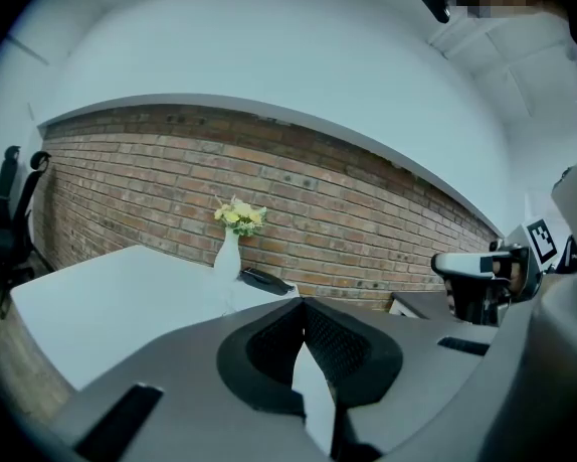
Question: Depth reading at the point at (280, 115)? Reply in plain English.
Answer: It's about 48.5 cm away.

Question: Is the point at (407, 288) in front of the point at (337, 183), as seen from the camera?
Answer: No.

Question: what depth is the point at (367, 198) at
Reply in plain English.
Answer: The camera is 63.9 cm from the point at (367, 198).

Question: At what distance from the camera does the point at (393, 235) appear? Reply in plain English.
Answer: The point at (393, 235) sits about 67.6 cm away.

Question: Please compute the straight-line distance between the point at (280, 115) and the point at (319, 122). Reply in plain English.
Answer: About 14.7 cm, straight-line.

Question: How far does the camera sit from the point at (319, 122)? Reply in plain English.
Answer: Depth: 47.6 cm.

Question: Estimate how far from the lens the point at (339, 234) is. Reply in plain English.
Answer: Close to 65.0 cm.

